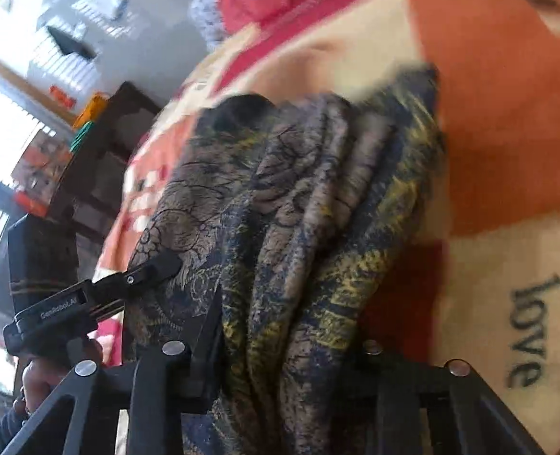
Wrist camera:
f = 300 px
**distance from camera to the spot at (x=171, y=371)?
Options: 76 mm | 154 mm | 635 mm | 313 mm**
76 mm

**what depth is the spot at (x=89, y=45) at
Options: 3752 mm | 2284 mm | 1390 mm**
1390 mm

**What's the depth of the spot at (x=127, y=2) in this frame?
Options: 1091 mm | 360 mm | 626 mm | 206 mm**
1091 mm

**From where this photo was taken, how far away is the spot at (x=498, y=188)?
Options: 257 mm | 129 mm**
129 mm

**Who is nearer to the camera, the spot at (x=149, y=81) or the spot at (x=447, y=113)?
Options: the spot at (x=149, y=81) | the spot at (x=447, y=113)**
the spot at (x=447, y=113)

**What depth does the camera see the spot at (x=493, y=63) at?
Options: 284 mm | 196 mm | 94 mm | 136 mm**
136 mm

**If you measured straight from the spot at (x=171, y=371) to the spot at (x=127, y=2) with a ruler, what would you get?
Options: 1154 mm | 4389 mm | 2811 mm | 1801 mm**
1801 mm

